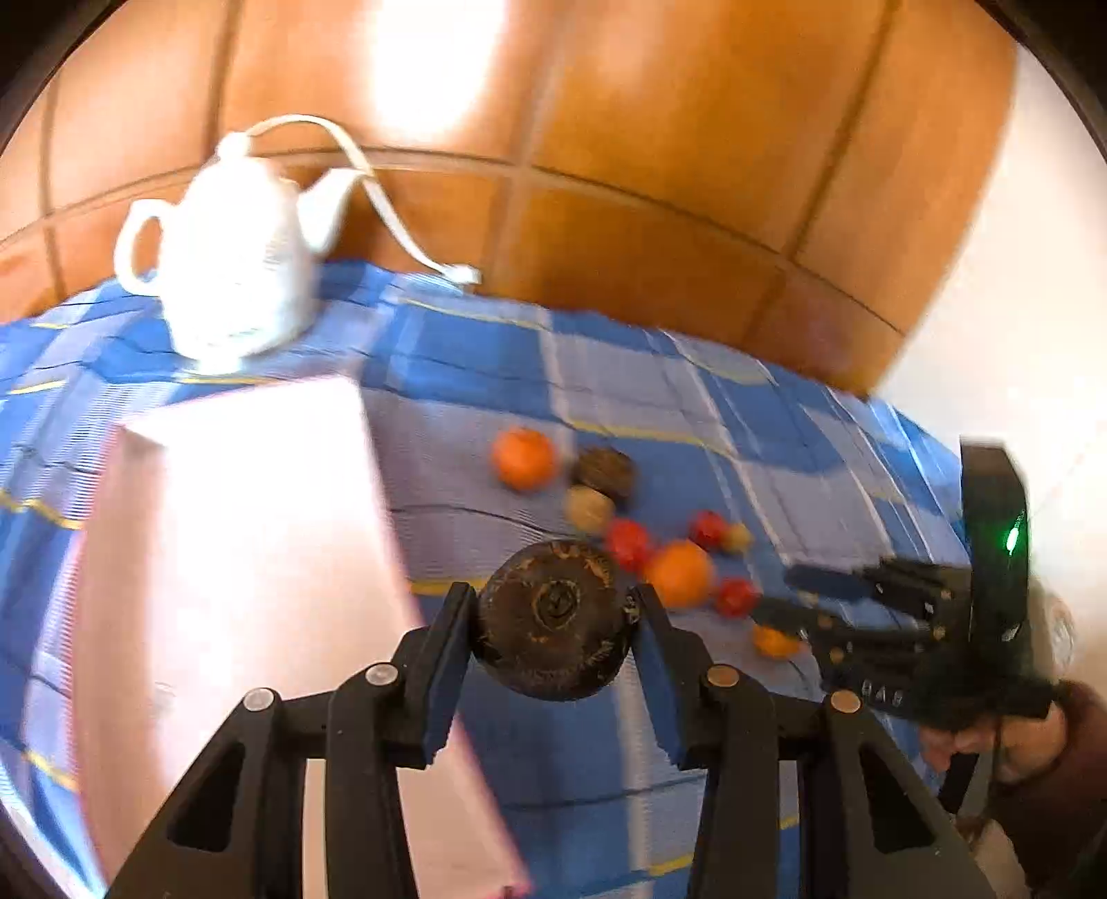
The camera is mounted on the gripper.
Operator: Trimming the picture from its left side, which would disappear sooner: the white kettle or the dark round fruit seen at (551, 619)?
Robot: the white kettle
Operator: Which side of the white kettle, left or right in the camera view, faces away from the dark round fruit seen at (551, 619)?
Robot: left
Operator: Assuming the dark round fruit seen at (551, 619) and the white kettle were identical in real size, which would cover more pixels, the dark round fruit seen at (551, 619) or the white kettle?
Robot: the dark round fruit
Operator: If both were identical tools, which would look smaller to this wrist camera, the dark round fruit seen at (551, 619) or the white kettle?
Robot: the white kettle
